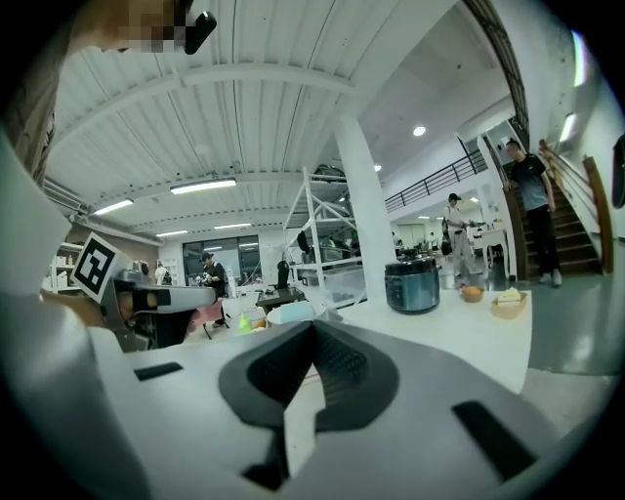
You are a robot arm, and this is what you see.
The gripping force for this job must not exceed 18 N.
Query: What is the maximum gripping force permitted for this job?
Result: The maximum permitted gripping force is 18 N.
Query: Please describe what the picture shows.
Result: A wide-angle view from a gripper shows a spacious indoor workspace with a white table, a dark rounded appliance, metal shelving, a staircase and several people in the background.
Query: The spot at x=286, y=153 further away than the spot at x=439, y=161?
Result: No.
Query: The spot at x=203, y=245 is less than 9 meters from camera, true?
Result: Yes.
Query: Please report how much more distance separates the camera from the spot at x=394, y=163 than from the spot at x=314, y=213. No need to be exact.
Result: Roughly 4.6 meters.
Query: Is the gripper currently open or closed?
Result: The gripper appears to be partly open, with a gap visible between its dark jaws.
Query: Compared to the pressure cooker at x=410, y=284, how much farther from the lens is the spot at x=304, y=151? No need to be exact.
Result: Roughly 1.8 meters.
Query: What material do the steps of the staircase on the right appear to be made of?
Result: They appear to be made of wood.
